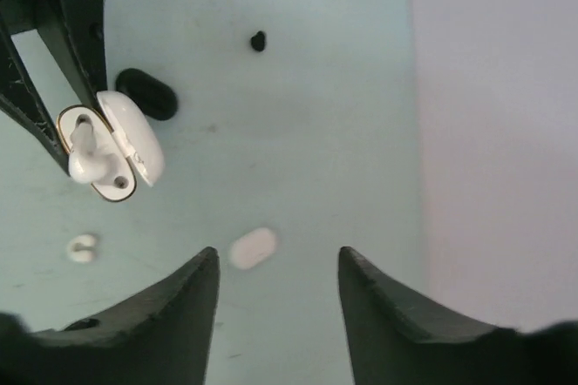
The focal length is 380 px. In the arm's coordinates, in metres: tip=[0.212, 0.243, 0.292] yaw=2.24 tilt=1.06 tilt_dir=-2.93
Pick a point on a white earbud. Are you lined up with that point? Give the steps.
White earbud: pixel (89, 165)
Going straight down, the gripper lands at: (103, 233)
Gap right in the picture: about -0.053 m
Gap up in the picture: about 0.042 m
Picture right, in the arm's axes = (cos(yaw), sin(yaw)) = (cos(2.24), sin(2.24)) = (-0.620, 0.784)
Picture up, in the arm's axes = (-sin(yaw), cos(yaw)) = (-0.784, -0.620)
Move = gap right * picture right + gap up * picture up = -0.053 * (-0.620, 0.784) + 0.042 * (-0.784, -0.620) = (0.000, -0.068) m
Goal = tip + move = (0.212, 0.243) + (0.000, -0.068) = (0.212, 0.175) m
Length of the move = sqrt(0.000^2 + (-0.068)^2) = 0.068 m
Lined up (within 0.02 m)? 0.068 >= 0.02, so no
